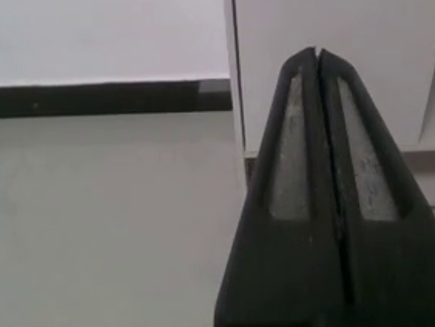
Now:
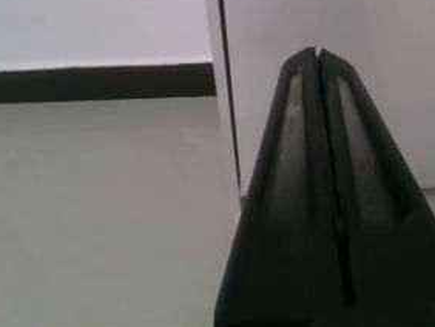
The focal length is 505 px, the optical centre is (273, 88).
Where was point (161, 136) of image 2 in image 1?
[179, 140]
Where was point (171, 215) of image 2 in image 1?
[188, 197]
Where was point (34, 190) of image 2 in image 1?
[75, 179]
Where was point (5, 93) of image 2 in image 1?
[53, 105]
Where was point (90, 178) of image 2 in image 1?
[121, 170]
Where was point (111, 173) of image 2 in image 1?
[138, 167]
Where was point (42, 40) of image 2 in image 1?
[89, 60]
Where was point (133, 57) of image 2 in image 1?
[159, 75]
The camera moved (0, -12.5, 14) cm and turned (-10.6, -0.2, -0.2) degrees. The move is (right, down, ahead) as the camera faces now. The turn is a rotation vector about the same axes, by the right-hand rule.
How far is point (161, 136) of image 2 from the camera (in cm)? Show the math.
In image 1: (179, 140)
Lens distortion: small
Without the rotation = (179, 140) rotated by (10.6, 0.2, 0.2) degrees = (181, 46)
Disparity in y = 46 - 136 = -90 px
Pixels from centre = 46 - 88 = -42 px
Depth = (focal length × move down - pixels from centre × move ahead) / disparity = (505 × (-12.5) - (-42) × 14) / (-90) = (-6312.5 - (-588)) / (-90) = -5724.5 / (-90) = 63.6 cm
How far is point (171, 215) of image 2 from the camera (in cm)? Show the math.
In image 1: (188, 197)
Lens distortion: small
Without the rotation = (188, 197) rotated by (10.6, 0.2, 0.2) degrees = (191, 102)
Disparity in y = 102 - 215 = -113 px
Pixels from centre = 102 - 88 = 14 px
Depth = (focal length × move down - pixels from centre × move ahead) / disparity = (505 × (-12.5) - 14 × 14) / (-113) = (-6312.5 - 196) / (-113) = -6508.5 / (-113) = 57.6 cm
